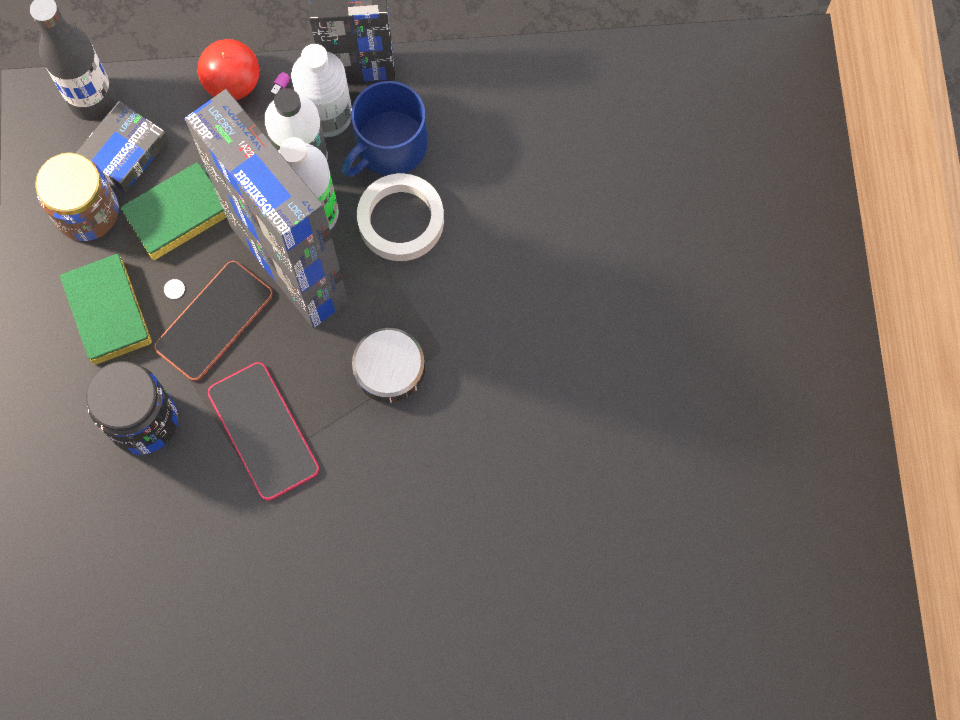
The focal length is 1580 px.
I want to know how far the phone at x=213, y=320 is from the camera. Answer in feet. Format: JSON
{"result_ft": 6.2}

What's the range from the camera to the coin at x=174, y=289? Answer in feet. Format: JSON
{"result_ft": 6.3}

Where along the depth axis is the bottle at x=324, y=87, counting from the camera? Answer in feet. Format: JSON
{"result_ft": 6.1}

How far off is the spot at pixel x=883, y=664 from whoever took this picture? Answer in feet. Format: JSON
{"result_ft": 5.9}

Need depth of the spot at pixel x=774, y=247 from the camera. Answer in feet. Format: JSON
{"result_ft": 6.3}

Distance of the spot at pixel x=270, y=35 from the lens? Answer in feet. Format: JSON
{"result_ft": 9.4}

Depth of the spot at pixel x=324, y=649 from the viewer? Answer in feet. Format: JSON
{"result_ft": 5.9}

